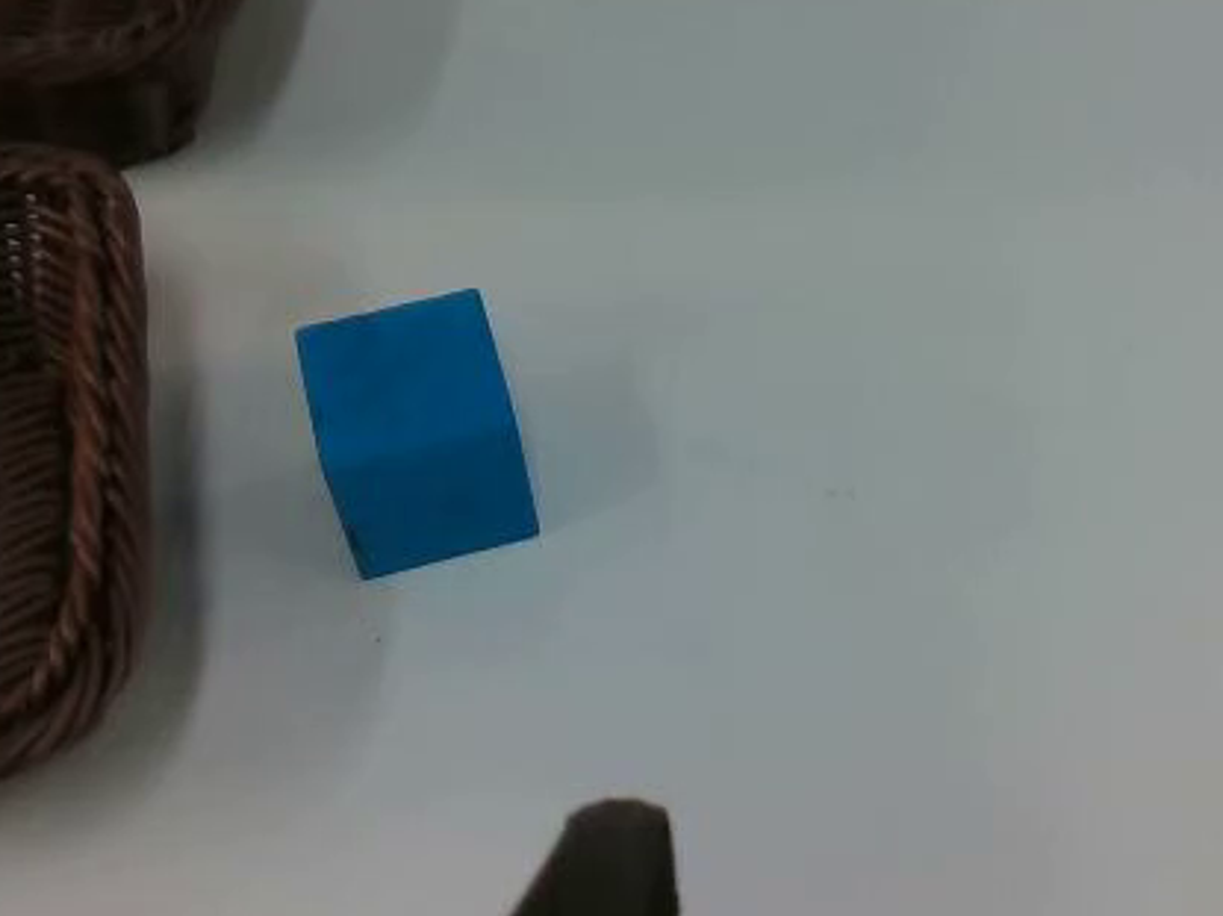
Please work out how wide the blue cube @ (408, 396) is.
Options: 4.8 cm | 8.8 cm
4.8 cm
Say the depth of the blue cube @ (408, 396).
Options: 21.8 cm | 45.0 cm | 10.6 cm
45.0 cm
